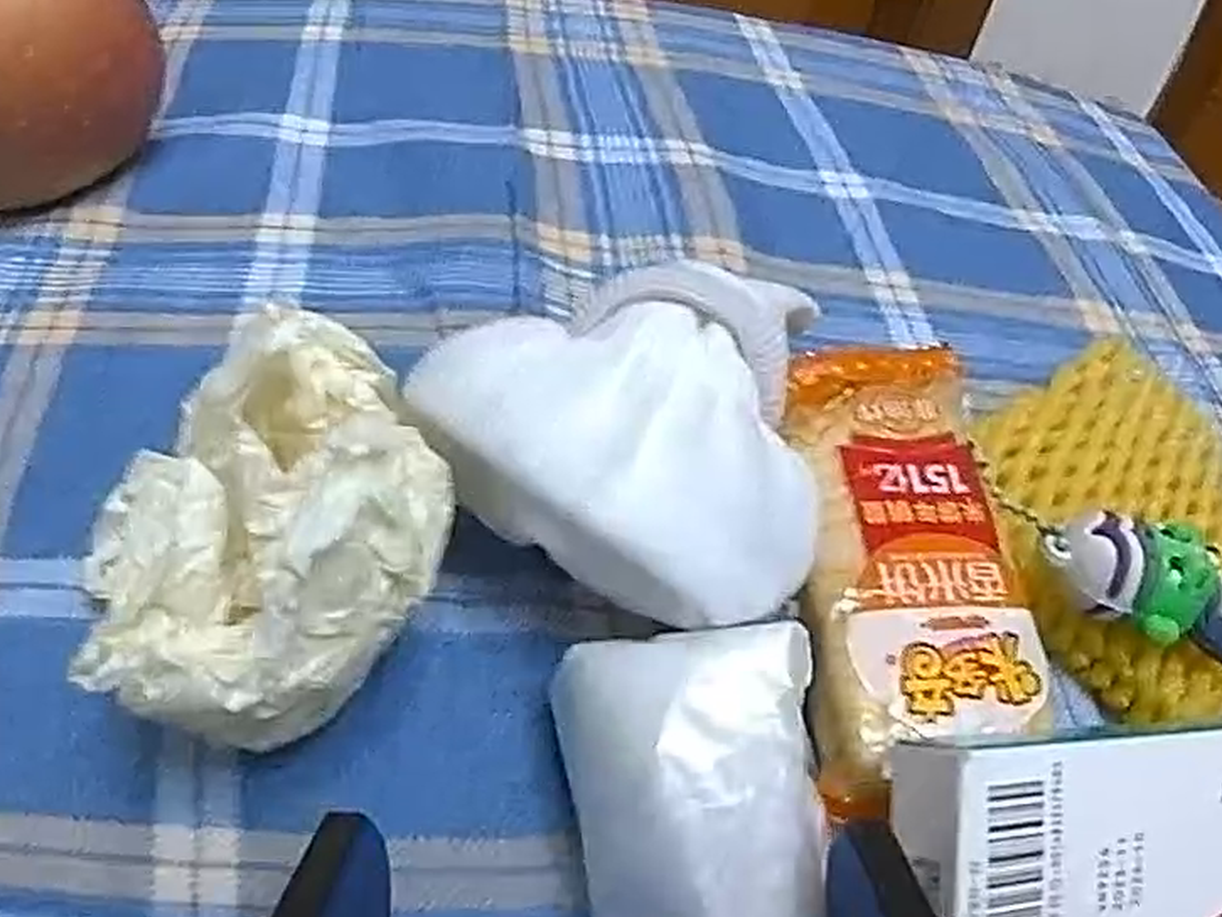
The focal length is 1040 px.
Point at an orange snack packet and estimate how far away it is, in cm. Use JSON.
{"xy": [904, 555], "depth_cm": 16.2}
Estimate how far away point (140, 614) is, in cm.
11.6
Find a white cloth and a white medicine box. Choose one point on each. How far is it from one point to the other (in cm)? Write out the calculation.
White cloth: pixel (634, 454), depth: about 14.5 cm
White medicine box: pixel (1157, 875), depth: about 12.7 cm
Offset across the image: about 9.4 cm
Depth offset = 14.5 - 12.7 = 1.8 cm
Distance = sqrt(offset across the image^2 + depth offset^2) = sqrt(9.4^2 + 1.8^2) = 9.6 cm
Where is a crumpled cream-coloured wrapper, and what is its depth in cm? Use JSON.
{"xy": [272, 538], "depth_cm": 12.0}
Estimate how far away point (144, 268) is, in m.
0.205
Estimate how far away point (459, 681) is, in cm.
16.0
